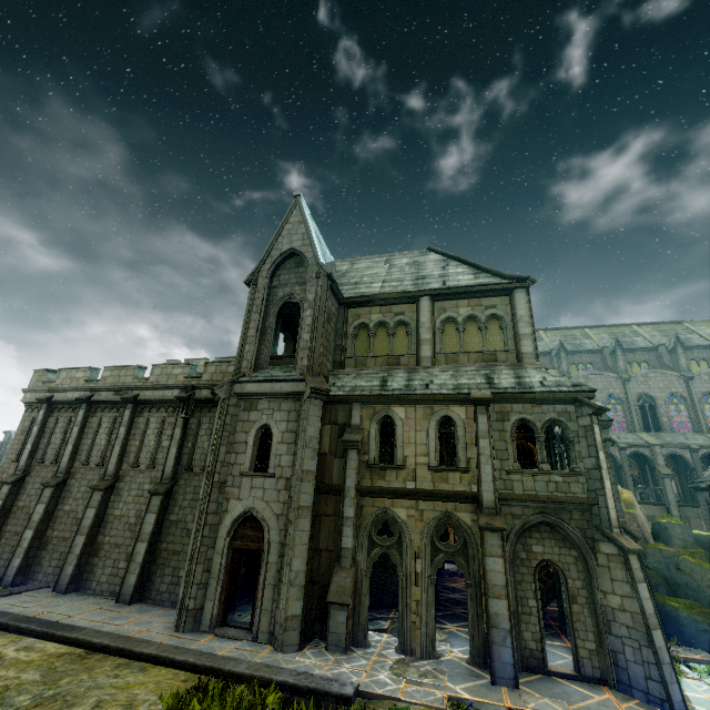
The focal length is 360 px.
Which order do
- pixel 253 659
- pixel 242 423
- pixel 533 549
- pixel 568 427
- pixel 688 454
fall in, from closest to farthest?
pixel 253 659
pixel 533 549
pixel 568 427
pixel 242 423
pixel 688 454

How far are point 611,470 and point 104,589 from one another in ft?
78.4

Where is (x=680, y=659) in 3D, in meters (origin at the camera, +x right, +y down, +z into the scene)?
(11.31, 10.58, 12.33)

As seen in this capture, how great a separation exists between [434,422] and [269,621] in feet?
28.8

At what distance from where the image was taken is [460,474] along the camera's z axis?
41.9 feet

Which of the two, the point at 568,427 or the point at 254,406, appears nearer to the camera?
the point at 568,427

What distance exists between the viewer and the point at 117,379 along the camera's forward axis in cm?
2006

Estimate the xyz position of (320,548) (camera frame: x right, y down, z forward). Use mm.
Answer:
(-1281, 7098, 13016)

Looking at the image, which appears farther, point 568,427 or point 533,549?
point 568,427

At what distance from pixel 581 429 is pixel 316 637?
37.6 feet

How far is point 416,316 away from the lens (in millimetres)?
17016

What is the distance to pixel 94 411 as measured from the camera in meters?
19.8

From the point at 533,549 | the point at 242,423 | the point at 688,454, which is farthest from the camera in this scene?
the point at 688,454

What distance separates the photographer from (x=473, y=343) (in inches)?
1068

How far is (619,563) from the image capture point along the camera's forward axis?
34.0ft

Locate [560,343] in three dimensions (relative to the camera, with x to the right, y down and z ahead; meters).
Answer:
(25.56, -1.45, 44.09)

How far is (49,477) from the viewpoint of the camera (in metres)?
18.9

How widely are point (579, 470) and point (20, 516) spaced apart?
25935mm

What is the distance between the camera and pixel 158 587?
14953mm

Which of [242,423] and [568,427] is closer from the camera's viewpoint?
[568,427]

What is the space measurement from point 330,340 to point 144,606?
43.8 ft

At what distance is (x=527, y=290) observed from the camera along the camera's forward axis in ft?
52.7

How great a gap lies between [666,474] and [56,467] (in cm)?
4808
